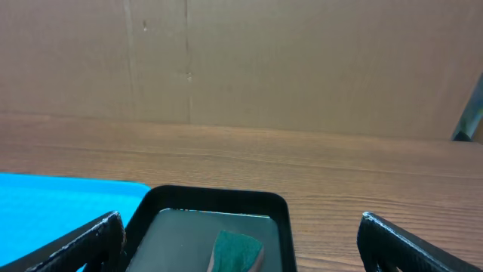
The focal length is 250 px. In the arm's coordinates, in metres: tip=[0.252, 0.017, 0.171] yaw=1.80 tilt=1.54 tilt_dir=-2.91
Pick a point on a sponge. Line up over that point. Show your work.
Sponge: pixel (238, 250)
Going straight down, the gripper lands: below the picture
Gap right in the picture ≈ 0.005 m
Gap up in the picture ≈ 0.112 m
Picture right, in the arm's axes = (cos(yaw), sin(yaw)) = (cos(1.80), sin(1.80)) = (-0.227, 0.974)
Picture up, in the arm's axes = (-sin(yaw), cos(yaw)) = (-0.974, -0.227)
Move = gap right × picture right + gap up × picture up = 0.005 × (-0.227, 0.974) + 0.112 × (-0.974, -0.227) = (-0.110, -0.021) m
Target = tip + move = (0.252, 0.017) + (-0.110, -0.021) = (0.142, -0.004) m
Distance to move = √((-0.110)² + (-0.021)²) = 0.112 m
Lined up before the move (within 0.02 m)? 0.112 ≥ 0.02, so no
